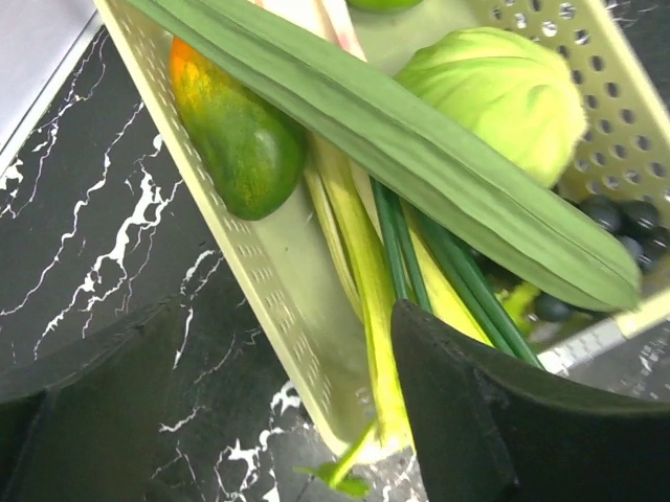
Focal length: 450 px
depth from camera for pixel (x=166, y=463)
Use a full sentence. Pixel (x=166, y=463) lies at roughly 289 millimetres from the camera.
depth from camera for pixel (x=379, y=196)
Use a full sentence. Pixel (x=379, y=196) lies at roughly 221 millimetres from the camera.
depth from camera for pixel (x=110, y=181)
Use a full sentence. Pixel (x=110, y=181) lies at roughly 293 millimetres from the camera.
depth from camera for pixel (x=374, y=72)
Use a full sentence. Pixel (x=374, y=72) lies at roughly 186 millimetres from the camera.
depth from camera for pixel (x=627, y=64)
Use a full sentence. Pixel (x=627, y=64) lies at roughly 222 millimetres from the camera.
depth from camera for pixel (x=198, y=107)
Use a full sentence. Pixel (x=198, y=107) lies at roughly 224 millimetres from the camera.
